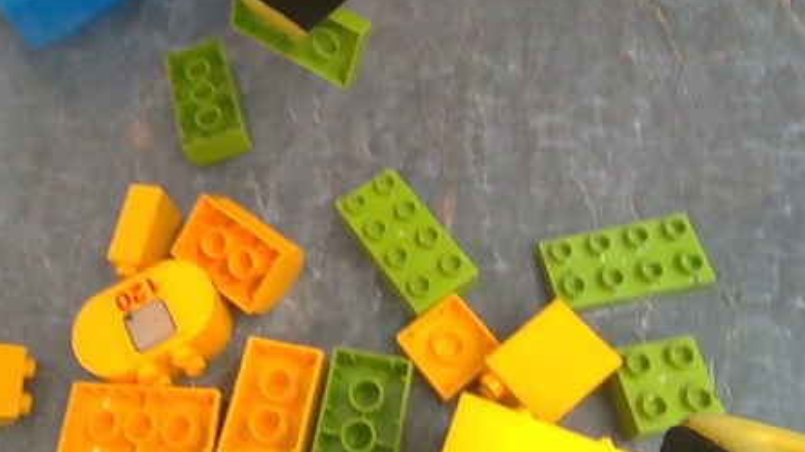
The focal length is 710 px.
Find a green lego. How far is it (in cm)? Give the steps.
Position in the image: (424, 263)
Opposite edges: (362, 187), (447, 293)
Size in the image = sqrt((447 - 362)^2 + (293 - 187)^2) = 136 px
Actual size: about 6.2 cm
Depth = focal length * actual size / size in the image = 710 * 6.2 / 136 = 32.4 cm
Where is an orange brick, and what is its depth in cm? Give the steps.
Position in the image: (266, 433)
Opposite edges: (233, 396), (312, 414)
Size in the image = sqrt((312 - 233)^2 + (414 - 396)^2) = 81 px
Actual size: about 3.3 cm
Depth = focal length * actual size / size in the image = 710 * 3.3 / 81 = 28.9 cm
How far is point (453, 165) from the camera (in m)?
0.344
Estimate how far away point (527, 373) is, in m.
0.259
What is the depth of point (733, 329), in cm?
28.4
